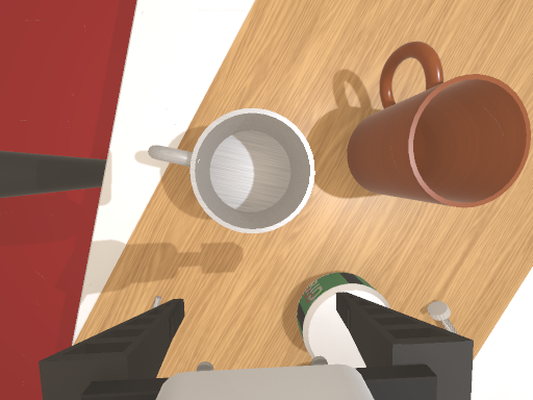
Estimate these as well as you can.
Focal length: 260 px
The planar move that aligns the end effector with the can seen at (327, 322) is 5.9 centimeters to the right and 5.9 centimeters down.
The planar move that aligns the end effector with the spot at pixel (459, 54) is 19.1 centimeters to the right and 18.4 centimeters up.
The planar move that aligns the end effector with the bolt seen at (441, 315) is 18.0 centimeters to the right and 6.8 centimeters down.
